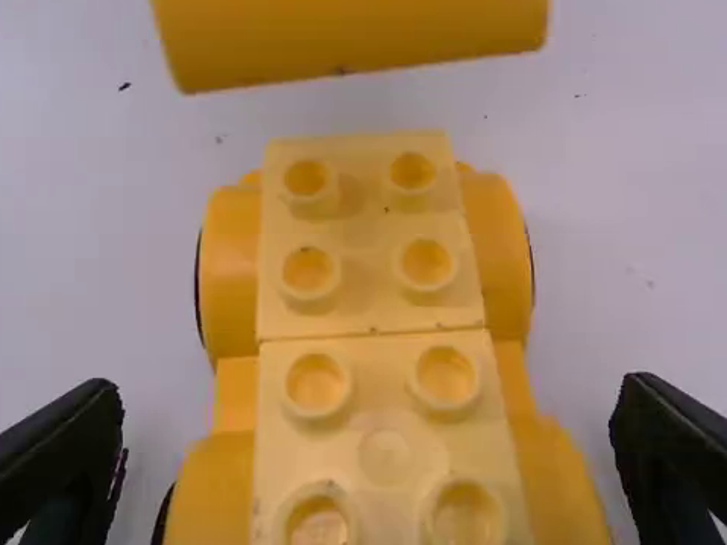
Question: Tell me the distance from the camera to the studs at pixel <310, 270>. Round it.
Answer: I'd say 9 centimetres.

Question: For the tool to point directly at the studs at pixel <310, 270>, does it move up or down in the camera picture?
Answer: Camera frame says up.

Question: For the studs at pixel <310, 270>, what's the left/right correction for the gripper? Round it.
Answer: For the studs at pixel <310, 270>: 1 centimetre to the left.

